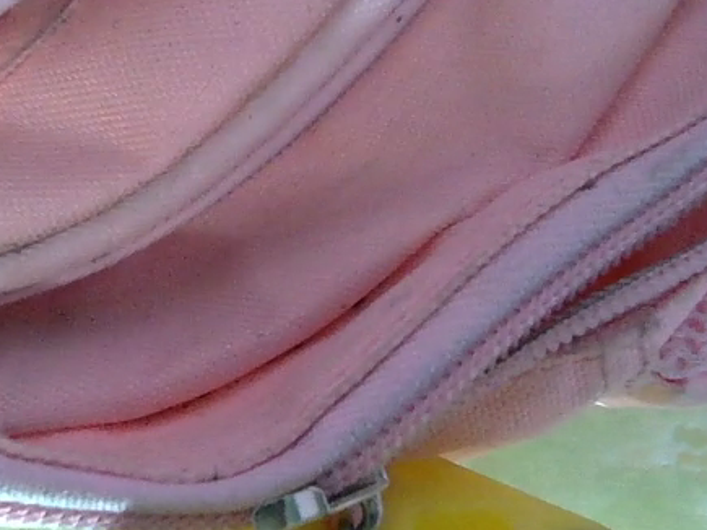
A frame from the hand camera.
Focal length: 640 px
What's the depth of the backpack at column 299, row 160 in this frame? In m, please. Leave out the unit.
0.097
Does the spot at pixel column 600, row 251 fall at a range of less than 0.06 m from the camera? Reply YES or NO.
NO
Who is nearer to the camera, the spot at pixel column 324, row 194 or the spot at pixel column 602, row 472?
spot at pixel column 324, row 194
